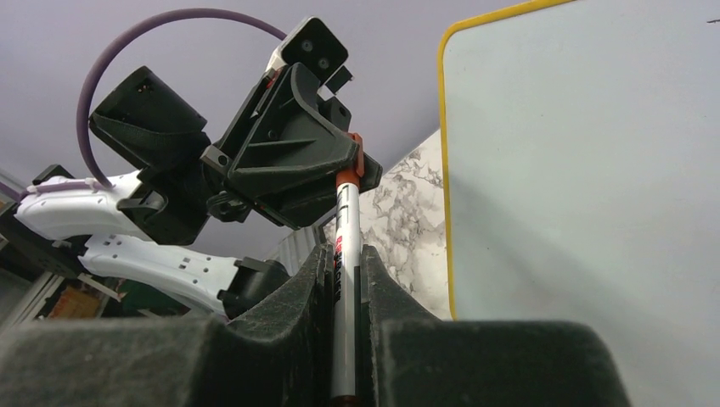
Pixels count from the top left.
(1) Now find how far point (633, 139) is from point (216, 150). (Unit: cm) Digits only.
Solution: 22.3
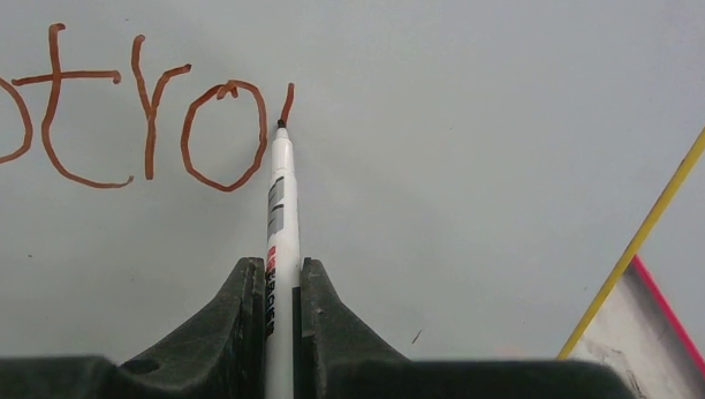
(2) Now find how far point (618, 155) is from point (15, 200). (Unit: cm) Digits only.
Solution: 26.4
